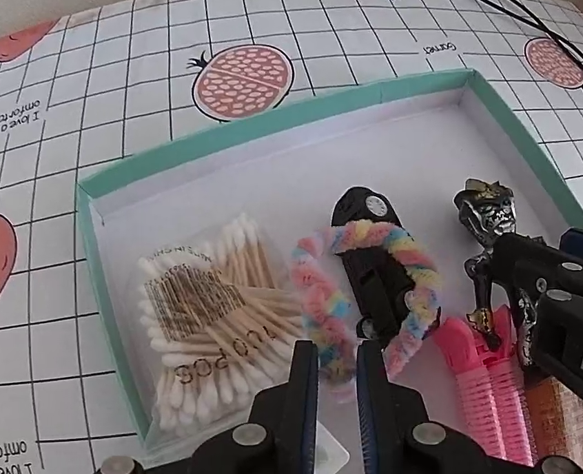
Can you tell if pixel (x=78, y=296) is closer to the camera than pixel (x=135, y=366)? Return a boolean.
False

What is the true 3D distance from pixel (x=199, y=384) to pixel (x=135, y=366), in centimetres?
4.0 cm.

What is the distance between the camera and pixel (x=404, y=111), in centimetres?
23.2 cm.

Depth estimate for pixel (x=220, y=229), please. [centimetres]
17.7 cm.

